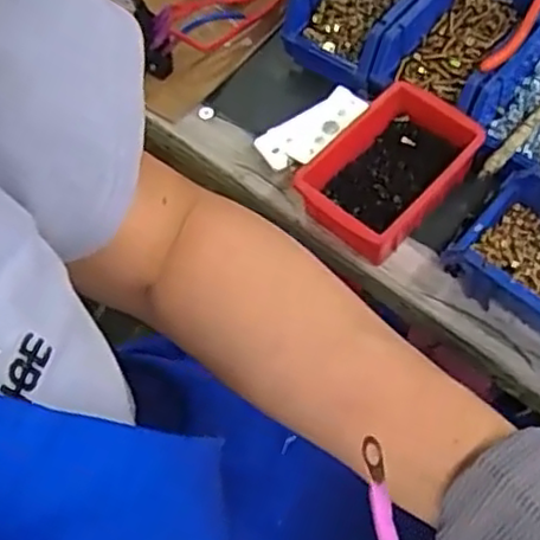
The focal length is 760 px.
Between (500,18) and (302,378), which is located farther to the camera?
(500,18)

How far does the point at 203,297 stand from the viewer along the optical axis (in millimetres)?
344

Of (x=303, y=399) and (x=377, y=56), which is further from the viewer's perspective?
(x=377, y=56)

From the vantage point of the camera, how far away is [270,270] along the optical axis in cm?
33.7

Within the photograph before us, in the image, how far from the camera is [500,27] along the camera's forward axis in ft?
2.219

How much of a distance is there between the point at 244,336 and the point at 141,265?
59 mm

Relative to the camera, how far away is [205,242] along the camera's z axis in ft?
1.129

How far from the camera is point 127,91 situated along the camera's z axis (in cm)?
31.4

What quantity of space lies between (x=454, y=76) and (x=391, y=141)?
8.2 cm

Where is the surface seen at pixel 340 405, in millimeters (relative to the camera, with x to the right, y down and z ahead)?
(30, 55, 312)

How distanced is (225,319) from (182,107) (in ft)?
1.437

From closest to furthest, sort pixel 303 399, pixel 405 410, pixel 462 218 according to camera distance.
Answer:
pixel 405 410 → pixel 303 399 → pixel 462 218

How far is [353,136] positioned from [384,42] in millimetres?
90

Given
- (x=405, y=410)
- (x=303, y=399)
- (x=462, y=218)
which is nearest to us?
(x=405, y=410)

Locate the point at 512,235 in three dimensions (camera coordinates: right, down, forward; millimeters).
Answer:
(195, -28, 590)

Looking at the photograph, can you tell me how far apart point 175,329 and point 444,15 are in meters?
0.471

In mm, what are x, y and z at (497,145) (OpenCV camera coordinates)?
(194, -106, 621)

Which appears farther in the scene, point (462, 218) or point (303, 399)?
point (462, 218)

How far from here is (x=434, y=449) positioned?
286mm

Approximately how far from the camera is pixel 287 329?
32.7 cm

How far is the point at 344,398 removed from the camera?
31.0 cm

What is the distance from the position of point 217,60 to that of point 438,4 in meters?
0.224

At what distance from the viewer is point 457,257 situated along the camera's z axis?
56.8 centimetres
